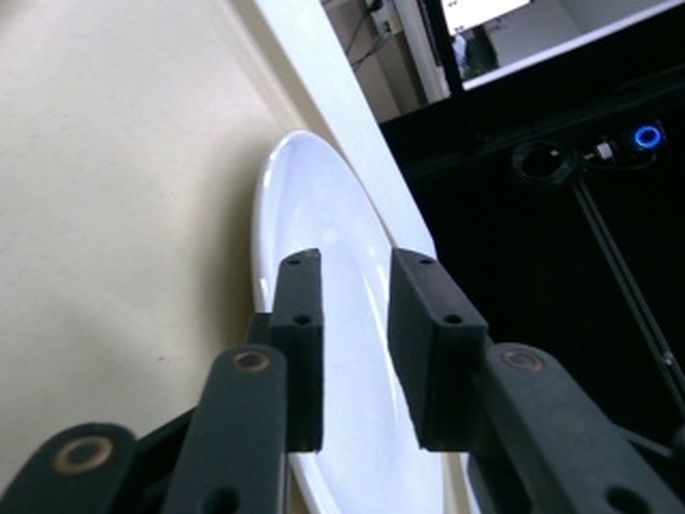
How much further from the camera does pixel (292, 46) appear to be than pixel (84, 133)? Reply in plain English.
Along the viewing axis, pixel (292, 46) lies beyond pixel (84, 133) by 20 centimeters.

please estimate depth for pixel (660, 165)
Reply in plain English.
Pixel (660, 165) has a depth from the camera of 129 centimeters.

I want to know how far pixel (621, 161) is from the camera. Reply in plain English.
From the viewpoint of this photo, pixel (621, 161) is 131 centimeters away.

is the camera less than 10 centimeters away from pixel (572, 399)
Yes.

Depth reading at pixel (651, 268)? Reply in plain English.
The camera is separated from pixel (651, 268) by 121 centimeters.

How far off is pixel (561, 318) from pixel (292, 46)? Reply in plain English.
The Euclidean distance from pixel (292, 46) to pixel (561, 318) measures 114 centimeters.

Tell me the distance between the camera and pixel (561, 318). Reply in plain English.
The camera's distance to pixel (561, 318) comes out to 123 centimeters.

